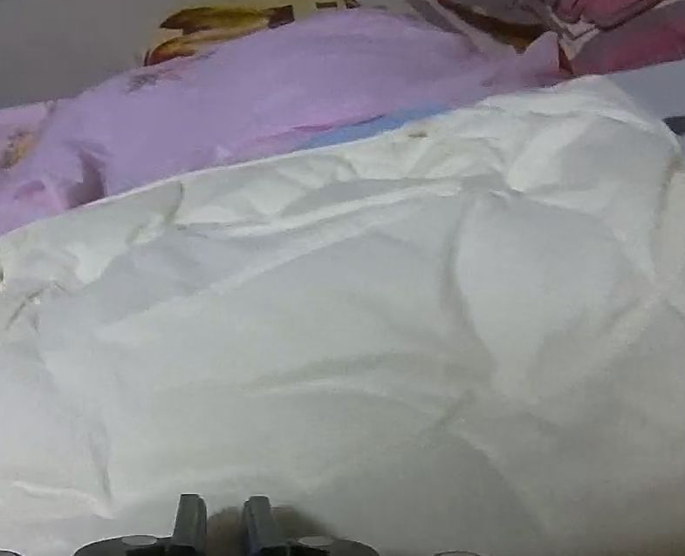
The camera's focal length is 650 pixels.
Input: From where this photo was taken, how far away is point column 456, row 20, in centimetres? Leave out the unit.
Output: 137.5
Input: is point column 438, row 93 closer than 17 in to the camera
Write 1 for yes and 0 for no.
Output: 0
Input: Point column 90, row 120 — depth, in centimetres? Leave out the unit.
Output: 64.0
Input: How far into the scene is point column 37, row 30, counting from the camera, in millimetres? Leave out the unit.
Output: 1525
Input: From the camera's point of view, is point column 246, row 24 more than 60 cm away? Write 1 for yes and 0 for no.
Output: 1
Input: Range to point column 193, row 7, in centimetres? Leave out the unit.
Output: 144.9
